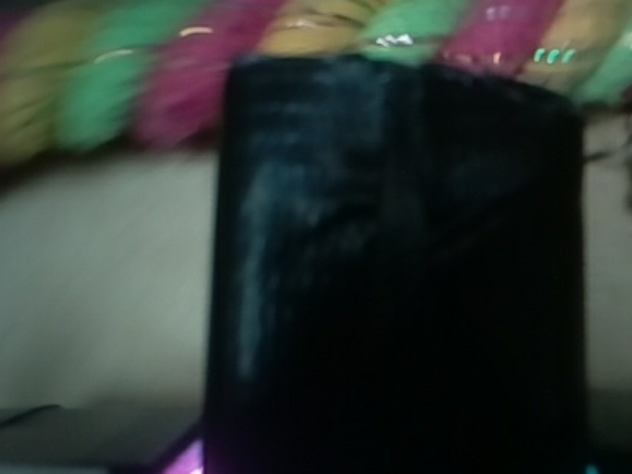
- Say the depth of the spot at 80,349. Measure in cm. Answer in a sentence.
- The camera is separated from the spot at 80,349 by 7.9 cm.
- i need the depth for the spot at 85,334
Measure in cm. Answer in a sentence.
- In camera coordinates, the spot at 85,334 has a depth of 7.9 cm.
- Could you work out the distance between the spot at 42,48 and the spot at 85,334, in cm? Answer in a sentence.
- The spot at 85,334 lies at a distance from the spot at 42,48 of about 4.5 cm.
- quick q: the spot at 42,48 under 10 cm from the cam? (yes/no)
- yes
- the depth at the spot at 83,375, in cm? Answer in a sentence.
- Measured from the camera, the spot at 83,375 is 7.9 cm away.
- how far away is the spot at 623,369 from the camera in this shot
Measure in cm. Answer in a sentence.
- The spot at 623,369 has a depth from the camera of 7.1 cm.
